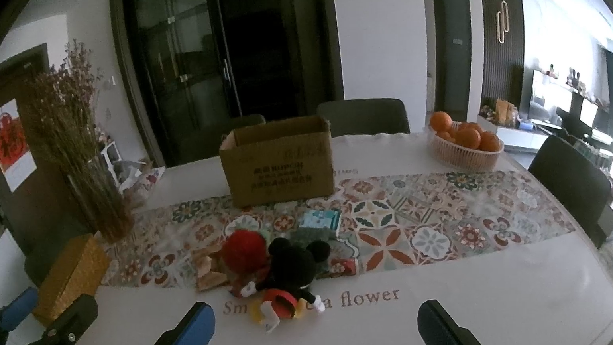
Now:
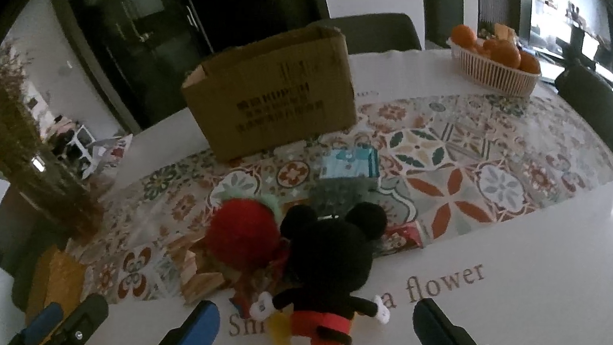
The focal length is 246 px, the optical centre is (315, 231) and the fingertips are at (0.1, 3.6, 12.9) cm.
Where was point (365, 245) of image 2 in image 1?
[315, 264]
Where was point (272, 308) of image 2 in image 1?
[254, 289]
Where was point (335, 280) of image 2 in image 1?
[292, 277]
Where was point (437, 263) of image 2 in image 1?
[365, 285]
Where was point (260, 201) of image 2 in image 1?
[259, 233]
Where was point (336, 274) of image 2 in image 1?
[293, 273]
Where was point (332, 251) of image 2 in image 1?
[293, 261]
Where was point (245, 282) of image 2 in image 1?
[240, 281]
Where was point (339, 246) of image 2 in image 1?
[299, 262]
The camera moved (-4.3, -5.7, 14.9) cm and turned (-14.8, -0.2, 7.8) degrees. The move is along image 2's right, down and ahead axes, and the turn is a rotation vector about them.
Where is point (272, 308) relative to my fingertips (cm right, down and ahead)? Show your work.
In image 1: (254, 289)
Lens distortion: small
With the camera's turn undone = (254, 289) rotated by (14.8, 0.2, -7.8) degrees = (261, 232)
Disparity in y = 232 − 308 = -76 px
Pixels from centre = 232 − 231 = 1 px
Depth = (focal length × move down − pixels from centre × move ahead) / disparity = (246 × (-5.7) − 1 × 14.9) / (-76) = (-1402.2 − 14.9) / (-76) = -1417.1 / (-76) = 18.6 cm
Right of the camera ≈ -3.4 cm
Down from the camera ≈ 6.0 cm
From the fingertips = (right, down, depth) − fingertips = (-3.4, 6.0, 18.6) − (0.1, 3.6, 12.9) = (-3.5, 2.4, 5.7) cm
If I closed now, would that point be between the fingertips? no
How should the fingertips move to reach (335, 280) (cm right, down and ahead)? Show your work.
In image 1: (292, 277)
Lens distortion: small
With the camera's turn undone = (292, 277) rotated by (14.8, 0.2, -7.8) degrees = (295, 216)
Disparity in y = 216 − 280 = -64 px
Pixels from centre = 216 − 231 = -15 px
Depth = (focal length × move down − pixels from centre × move ahead) / disparity = (246 × (-5.7) − (-15) × 14.9) / (-64) = (-1402.2 − (-223.5)) / (-64) = -1178.7 / (-64) = 18.4 cm
Right of the camera = (x − centre x) × depth / focal length = (335 − 315) × 18.4 / 246 = 1.5 cm
Down from the camera = (y − centre y) × depth / focal length = (280 − 231) × 18.4 / 246 = 3.7 cm
From the fingertips = (right, down, depth) − fingertips = (1.5, 3.7, 18.4) − (0.1, 3.6, 12.9) = (1.4, 0.1, 5.5) cm
If I closed now, would that point be between the fingertips? no
